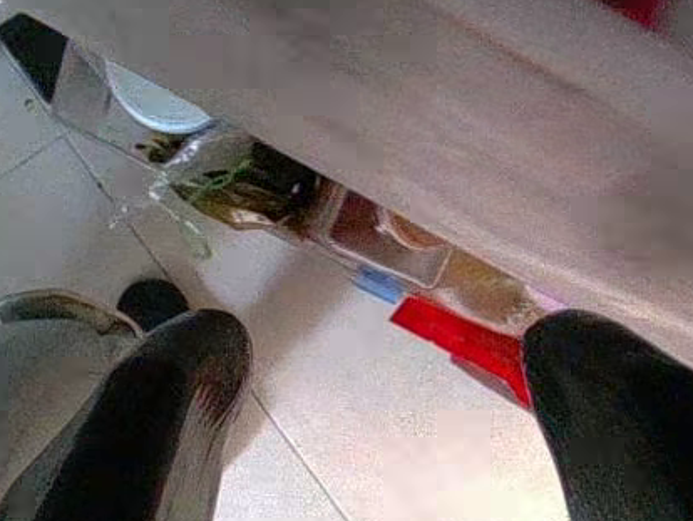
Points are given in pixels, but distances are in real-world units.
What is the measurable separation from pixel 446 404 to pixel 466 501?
10.1 cm

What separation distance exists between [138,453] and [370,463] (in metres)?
0.619

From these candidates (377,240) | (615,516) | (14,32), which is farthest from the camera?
(14,32)

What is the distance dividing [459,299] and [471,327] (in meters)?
0.048

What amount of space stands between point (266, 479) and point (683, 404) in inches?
24.32

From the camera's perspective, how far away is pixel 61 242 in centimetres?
62.9

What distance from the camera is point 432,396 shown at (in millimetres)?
661

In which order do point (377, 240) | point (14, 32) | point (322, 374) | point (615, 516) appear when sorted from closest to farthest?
1. point (615, 516)
2. point (377, 240)
3. point (14, 32)
4. point (322, 374)

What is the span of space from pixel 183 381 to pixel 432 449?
62.0 cm

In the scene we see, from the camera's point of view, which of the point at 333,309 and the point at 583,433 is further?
the point at 333,309

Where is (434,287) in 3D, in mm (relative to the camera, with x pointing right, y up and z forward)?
(48, -15, 373)

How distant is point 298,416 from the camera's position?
0.646 meters

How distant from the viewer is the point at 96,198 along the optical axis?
63.2 centimetres

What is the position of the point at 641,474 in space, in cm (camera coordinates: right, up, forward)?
(3.0, -2.2, 6.9)

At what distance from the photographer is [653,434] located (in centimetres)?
6.9

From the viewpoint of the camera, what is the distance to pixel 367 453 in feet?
2.152

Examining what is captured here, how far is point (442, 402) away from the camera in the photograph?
663 mm

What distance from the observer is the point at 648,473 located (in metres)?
0.068

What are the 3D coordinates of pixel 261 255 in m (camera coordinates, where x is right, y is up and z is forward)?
(-0.080, 0.005, 0.638)

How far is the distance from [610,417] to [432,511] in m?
0.637

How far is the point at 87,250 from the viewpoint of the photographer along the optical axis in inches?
24.92

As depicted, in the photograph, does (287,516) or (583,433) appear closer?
(583,433)
